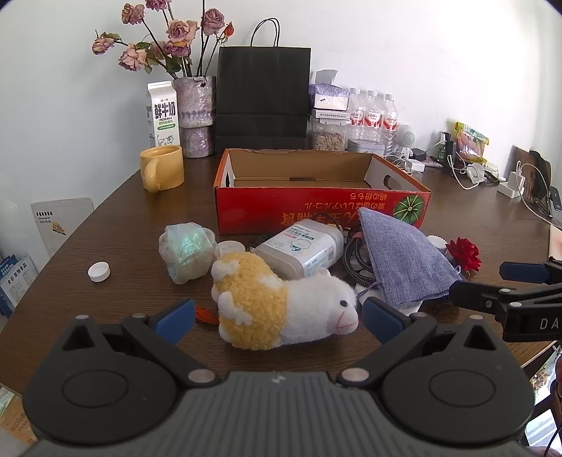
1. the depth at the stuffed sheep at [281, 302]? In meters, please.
0.191 meters
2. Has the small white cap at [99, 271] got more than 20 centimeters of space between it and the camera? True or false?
True
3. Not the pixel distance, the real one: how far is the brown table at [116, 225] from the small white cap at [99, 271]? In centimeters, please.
14.1 centimeters
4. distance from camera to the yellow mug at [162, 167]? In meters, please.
0.474 meters
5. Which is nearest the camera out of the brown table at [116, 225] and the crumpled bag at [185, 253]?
The crumpled bag
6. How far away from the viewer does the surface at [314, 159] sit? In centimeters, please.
54.3 centimeters
